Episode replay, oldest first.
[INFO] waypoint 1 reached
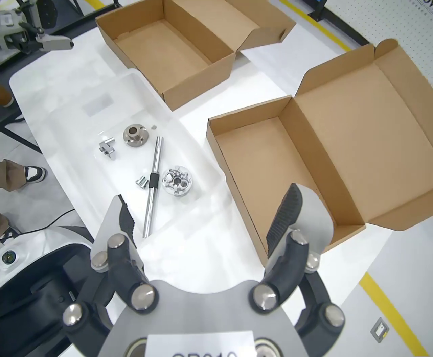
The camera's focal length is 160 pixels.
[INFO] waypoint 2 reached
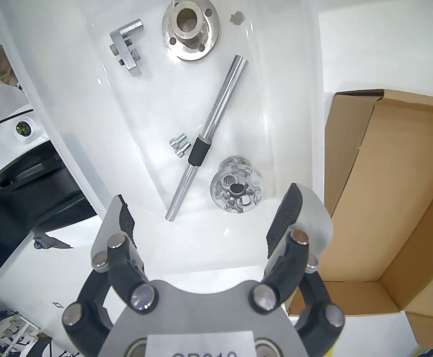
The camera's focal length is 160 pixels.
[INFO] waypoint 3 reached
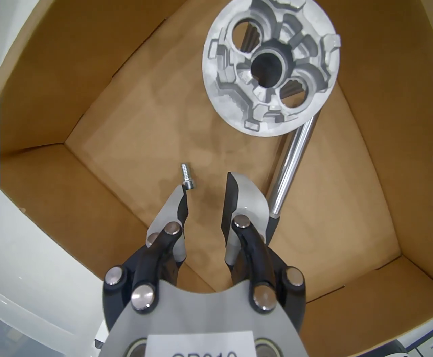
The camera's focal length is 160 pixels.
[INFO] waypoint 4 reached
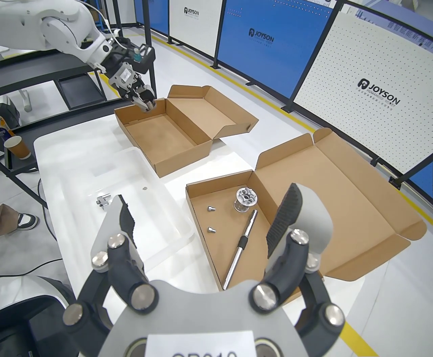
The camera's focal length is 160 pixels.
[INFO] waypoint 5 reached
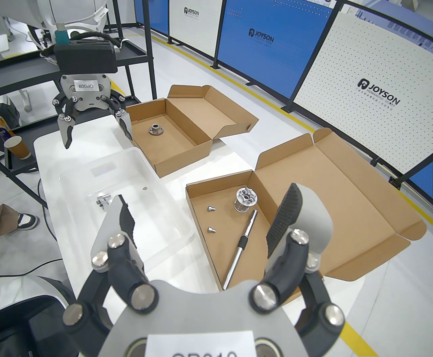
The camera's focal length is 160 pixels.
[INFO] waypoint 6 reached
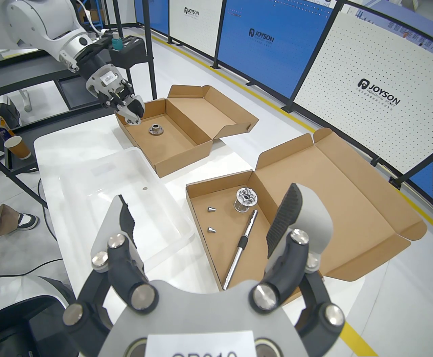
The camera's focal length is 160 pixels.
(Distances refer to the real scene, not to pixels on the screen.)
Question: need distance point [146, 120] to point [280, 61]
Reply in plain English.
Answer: Close to 1.870 metres.

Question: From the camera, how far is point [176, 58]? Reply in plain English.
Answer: Close to 2.455 metres.

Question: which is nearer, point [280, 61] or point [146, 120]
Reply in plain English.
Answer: Pretty sure it's point [146, 120].

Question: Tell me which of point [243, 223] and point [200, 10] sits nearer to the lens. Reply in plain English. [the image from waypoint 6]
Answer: Point [243, 223], it seems.

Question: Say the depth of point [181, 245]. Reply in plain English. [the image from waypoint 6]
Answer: It's about 0.358 metres away.

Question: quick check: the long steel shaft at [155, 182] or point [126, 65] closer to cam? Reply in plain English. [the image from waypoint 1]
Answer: Closer: the long steel shaft at [155, 182]

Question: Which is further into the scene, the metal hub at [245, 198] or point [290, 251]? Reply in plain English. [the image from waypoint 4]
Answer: Farther: the metal hub at [245, 198]

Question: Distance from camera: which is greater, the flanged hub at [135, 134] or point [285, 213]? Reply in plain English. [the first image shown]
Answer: It would be the flanged hub at [135, 134].

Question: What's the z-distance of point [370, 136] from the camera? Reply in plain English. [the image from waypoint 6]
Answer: I'd say 1.513 metres.

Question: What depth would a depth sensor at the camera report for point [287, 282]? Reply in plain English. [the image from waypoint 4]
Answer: Looks like 0.062 metres.

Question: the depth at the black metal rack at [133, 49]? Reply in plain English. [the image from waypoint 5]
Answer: Its depth is about 0.750 metres.

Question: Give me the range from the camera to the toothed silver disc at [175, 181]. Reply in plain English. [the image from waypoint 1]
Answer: Approximately 0.344 metres.

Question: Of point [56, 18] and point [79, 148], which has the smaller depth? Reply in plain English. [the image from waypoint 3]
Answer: Point [56, 18] is closer to the camera.

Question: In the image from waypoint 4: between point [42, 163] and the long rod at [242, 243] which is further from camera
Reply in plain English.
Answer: Point [42, 163] is further.

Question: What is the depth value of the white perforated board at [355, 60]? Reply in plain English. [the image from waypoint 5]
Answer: Around 1.321 metres.

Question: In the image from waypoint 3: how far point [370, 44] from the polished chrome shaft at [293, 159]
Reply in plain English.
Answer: Looks like 0.079 metres.

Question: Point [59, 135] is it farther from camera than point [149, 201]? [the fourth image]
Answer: yes

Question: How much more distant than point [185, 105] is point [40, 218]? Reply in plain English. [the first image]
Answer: My estimate is 0.396 metres.

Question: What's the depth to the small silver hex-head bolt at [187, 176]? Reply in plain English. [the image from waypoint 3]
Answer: About 0.140 metres from the camera.

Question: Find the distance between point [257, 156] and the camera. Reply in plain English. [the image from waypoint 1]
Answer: Point [257, 156] sits about 0.392 metres away.

